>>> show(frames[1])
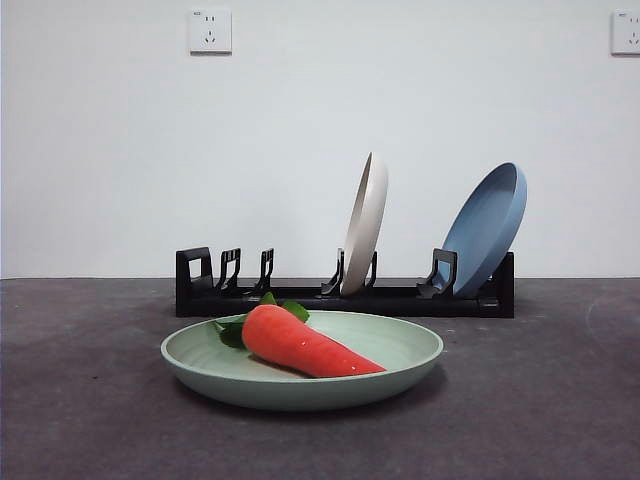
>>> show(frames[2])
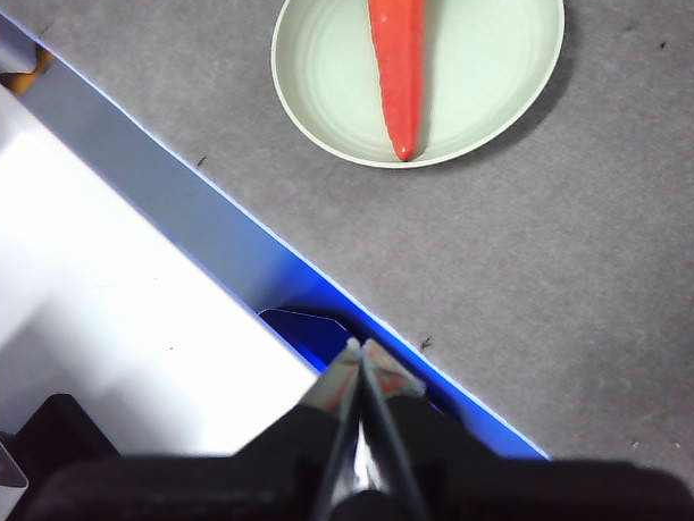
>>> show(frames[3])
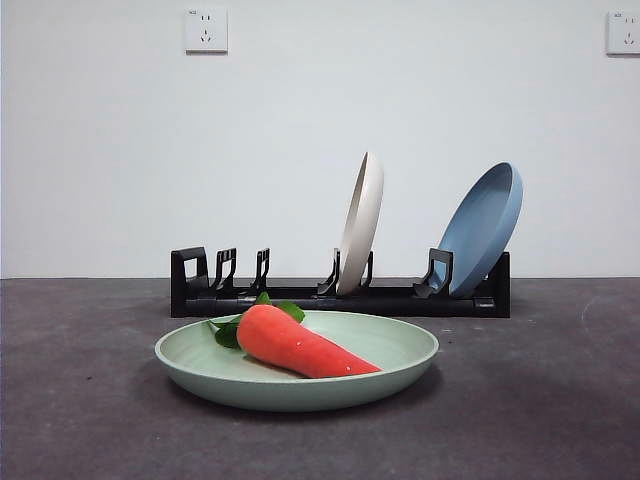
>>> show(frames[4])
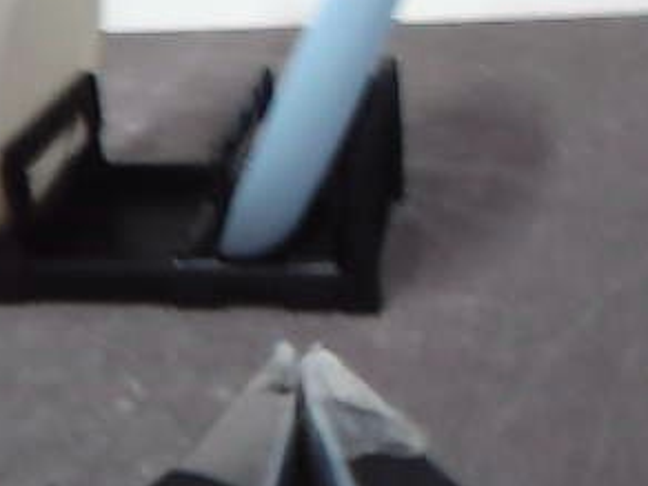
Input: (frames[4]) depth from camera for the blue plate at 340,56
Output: 356 millimetres
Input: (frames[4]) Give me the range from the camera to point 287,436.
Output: 110 millimetres
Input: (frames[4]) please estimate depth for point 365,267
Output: 431 millimetres
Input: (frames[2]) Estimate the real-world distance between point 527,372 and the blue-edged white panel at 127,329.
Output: 278 millimetres
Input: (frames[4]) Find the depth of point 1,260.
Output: 462 millimetres
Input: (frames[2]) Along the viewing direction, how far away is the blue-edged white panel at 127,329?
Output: 380 millimetres
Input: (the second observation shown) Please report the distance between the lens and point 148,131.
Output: 411 millimetres
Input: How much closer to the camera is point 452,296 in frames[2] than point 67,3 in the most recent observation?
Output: 150 millimetres
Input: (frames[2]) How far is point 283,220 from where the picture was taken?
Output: 366 millimetres
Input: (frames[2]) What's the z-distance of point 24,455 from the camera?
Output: 376 millimetres
